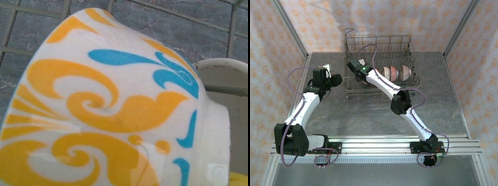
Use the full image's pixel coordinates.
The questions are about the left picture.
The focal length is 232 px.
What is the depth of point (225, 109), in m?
0.076
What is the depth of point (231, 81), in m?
0.121
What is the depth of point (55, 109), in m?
0.057
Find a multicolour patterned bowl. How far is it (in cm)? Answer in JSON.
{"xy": [106, 129], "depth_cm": 5.8}
